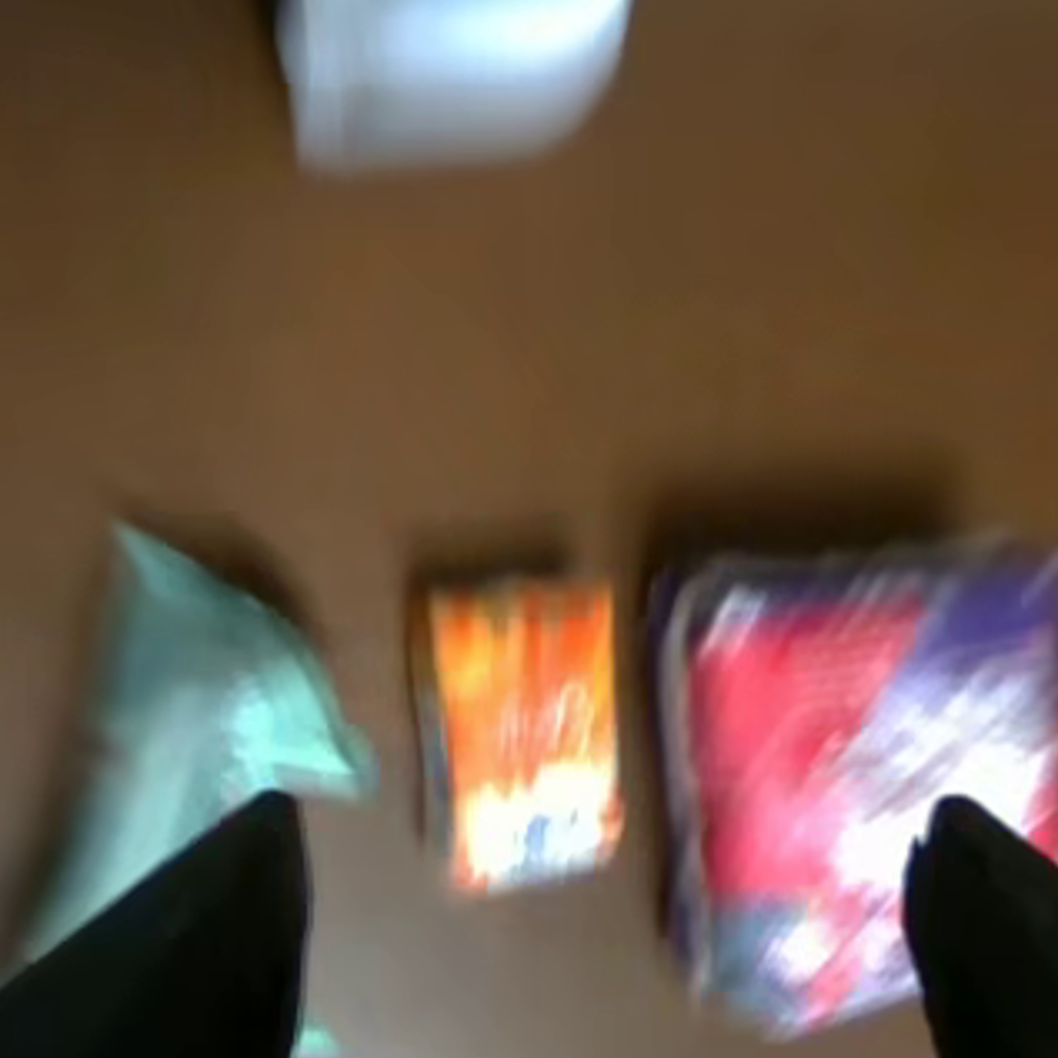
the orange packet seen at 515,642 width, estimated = 0.055 m
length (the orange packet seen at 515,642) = 0.085 m
